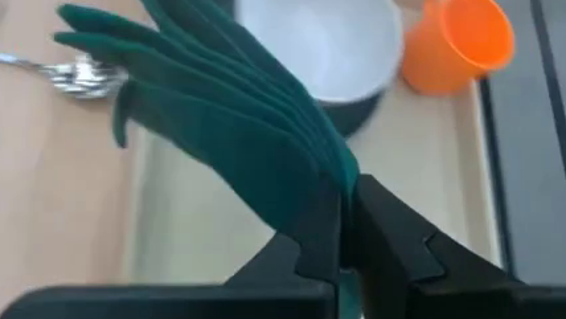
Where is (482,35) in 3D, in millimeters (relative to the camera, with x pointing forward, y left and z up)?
(424, -206, 128)

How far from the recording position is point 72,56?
14.35 inches

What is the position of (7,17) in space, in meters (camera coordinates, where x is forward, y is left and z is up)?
(0.356, 0.233, 0.120)

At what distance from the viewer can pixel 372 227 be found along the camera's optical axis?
0.256 ft

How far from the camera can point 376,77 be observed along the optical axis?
1.213ft

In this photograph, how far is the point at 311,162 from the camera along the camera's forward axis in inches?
4.42

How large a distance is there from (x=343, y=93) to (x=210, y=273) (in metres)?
0.188

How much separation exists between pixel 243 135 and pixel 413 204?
353mm

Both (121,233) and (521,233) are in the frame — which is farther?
(521,233)

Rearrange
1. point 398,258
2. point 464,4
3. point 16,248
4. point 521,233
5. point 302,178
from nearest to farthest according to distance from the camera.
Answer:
point 398,258 → point 302,178 → point 16,248 → point 464,4 → point 521,233

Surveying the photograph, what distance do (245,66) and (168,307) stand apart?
93 mm

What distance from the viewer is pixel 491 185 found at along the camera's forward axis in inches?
17.70

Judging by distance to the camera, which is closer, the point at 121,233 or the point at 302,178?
the point at 302,178

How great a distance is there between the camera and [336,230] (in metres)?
0.075

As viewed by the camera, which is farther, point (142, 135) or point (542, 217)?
point (542, 217)

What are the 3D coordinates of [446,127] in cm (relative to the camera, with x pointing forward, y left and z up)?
(47.1, -18.4, 3.6)

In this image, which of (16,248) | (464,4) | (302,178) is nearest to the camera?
(302,178)

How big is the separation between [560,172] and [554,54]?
57.6 cm

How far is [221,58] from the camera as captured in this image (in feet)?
0.397

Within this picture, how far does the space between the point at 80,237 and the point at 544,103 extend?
1.980 metres

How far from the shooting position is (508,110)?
1.725m

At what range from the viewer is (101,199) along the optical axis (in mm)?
350

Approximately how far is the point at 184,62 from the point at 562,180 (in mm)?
2006
